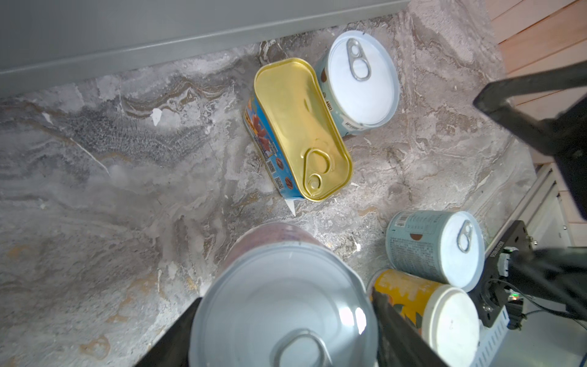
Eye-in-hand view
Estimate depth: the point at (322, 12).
20.6 cm

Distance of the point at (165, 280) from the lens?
15.6 cm

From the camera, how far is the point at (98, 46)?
12.9 cm

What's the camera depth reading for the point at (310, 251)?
8.4 cm

